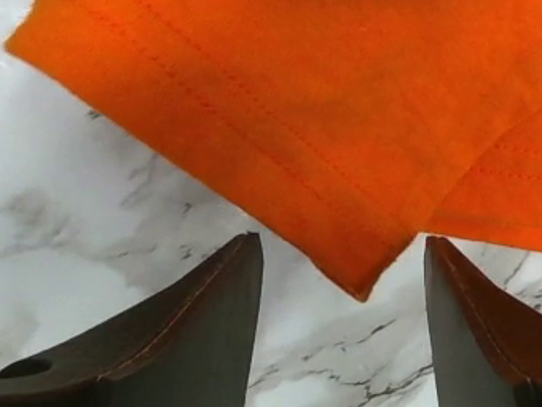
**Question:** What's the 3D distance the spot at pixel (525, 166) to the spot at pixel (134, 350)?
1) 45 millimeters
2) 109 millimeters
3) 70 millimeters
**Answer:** 2) 109 millimeters

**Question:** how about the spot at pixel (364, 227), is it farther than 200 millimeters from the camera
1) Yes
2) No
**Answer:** 2) No

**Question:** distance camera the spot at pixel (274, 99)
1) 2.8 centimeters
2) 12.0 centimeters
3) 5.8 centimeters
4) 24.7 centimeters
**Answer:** 2) 12.0 centimeters

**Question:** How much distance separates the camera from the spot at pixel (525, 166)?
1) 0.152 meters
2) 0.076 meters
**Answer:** 1) 0.152 meters

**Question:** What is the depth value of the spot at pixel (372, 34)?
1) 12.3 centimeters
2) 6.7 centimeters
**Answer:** 1) 12.3 centimeters

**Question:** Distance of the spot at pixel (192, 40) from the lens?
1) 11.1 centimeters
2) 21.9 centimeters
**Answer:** 1) 11.1 centimeters

